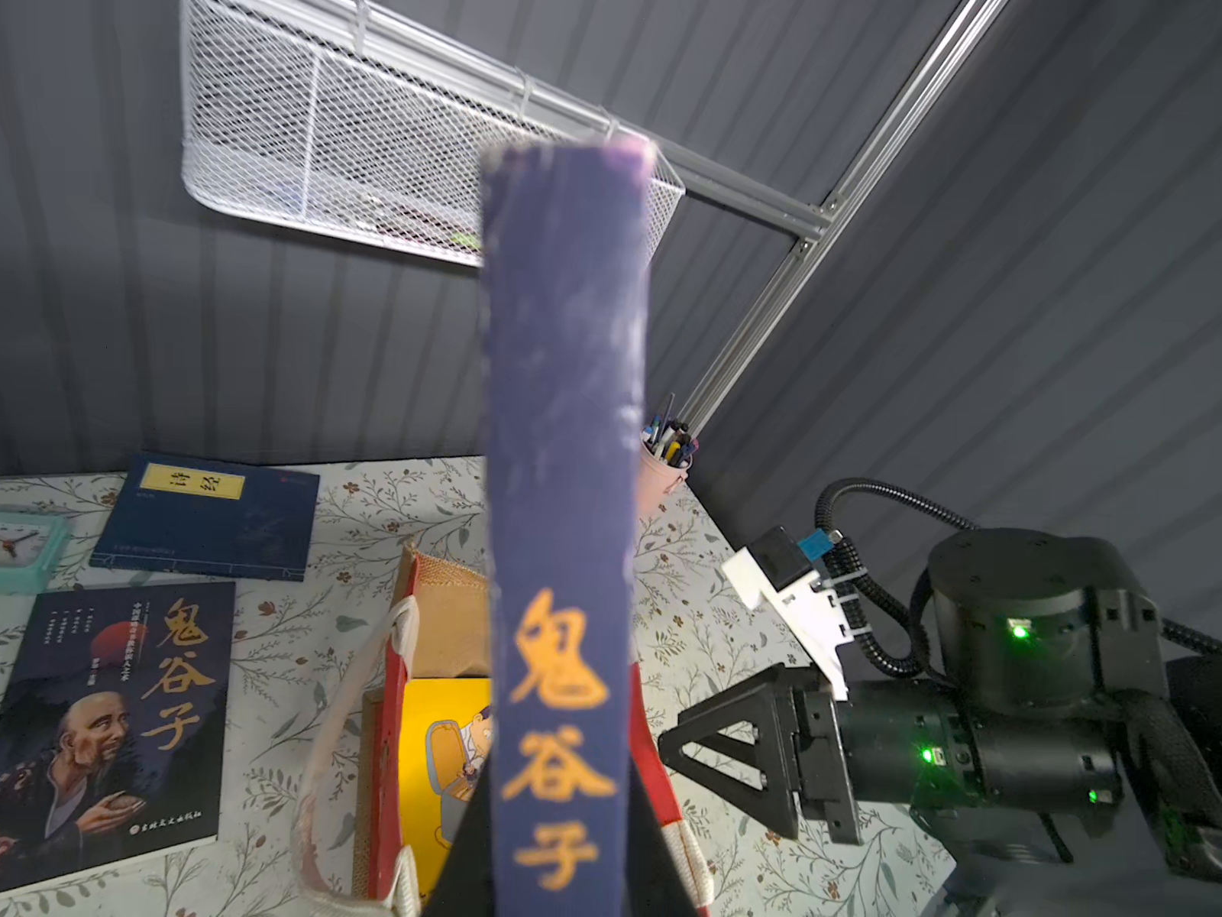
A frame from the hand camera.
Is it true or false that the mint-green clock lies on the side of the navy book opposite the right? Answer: true
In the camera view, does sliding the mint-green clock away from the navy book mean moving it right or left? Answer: left
